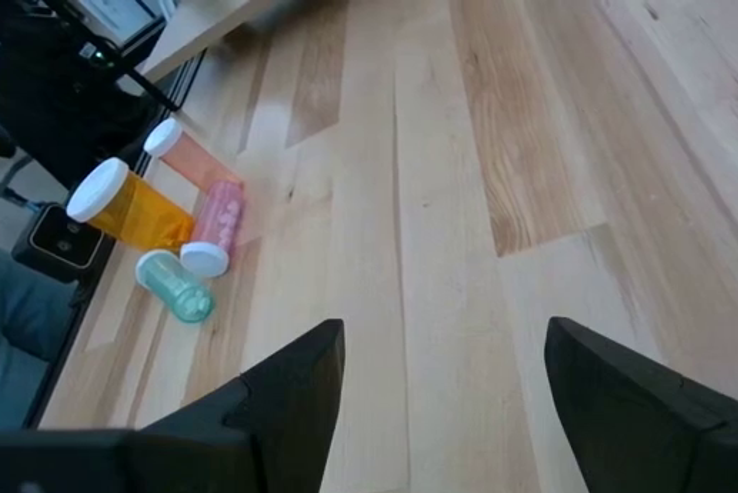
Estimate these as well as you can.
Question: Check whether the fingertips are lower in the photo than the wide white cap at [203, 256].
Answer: yes

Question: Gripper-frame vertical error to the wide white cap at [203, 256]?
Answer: down by 36 millimetres

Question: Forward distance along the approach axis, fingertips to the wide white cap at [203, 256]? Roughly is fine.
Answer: 154 millimetres

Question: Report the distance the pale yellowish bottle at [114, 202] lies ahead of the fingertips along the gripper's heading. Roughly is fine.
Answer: 173 millimetres

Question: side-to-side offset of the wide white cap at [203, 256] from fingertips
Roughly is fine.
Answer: left by 126 millimetres

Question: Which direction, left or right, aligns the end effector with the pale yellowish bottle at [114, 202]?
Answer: left

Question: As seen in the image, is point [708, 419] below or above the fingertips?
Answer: below

